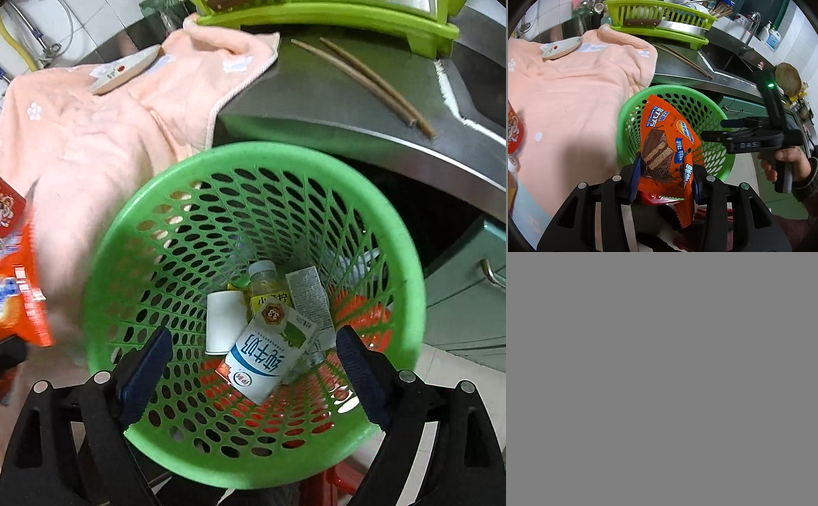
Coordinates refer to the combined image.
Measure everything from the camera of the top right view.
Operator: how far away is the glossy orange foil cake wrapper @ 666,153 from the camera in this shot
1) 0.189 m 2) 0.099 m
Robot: 2)
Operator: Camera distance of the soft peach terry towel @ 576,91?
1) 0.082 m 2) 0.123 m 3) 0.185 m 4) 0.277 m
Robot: 3)
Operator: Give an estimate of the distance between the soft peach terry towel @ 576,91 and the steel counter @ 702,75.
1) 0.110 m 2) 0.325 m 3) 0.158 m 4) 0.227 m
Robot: 2)
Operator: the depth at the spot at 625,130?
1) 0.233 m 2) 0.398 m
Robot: 1)
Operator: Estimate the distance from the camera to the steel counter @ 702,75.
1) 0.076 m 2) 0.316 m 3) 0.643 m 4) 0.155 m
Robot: 2)
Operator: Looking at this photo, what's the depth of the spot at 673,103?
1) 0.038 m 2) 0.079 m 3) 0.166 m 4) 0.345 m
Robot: 4)
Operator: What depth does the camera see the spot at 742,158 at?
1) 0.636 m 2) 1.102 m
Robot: 2)
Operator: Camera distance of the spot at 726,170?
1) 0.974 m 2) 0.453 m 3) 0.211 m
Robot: 3)
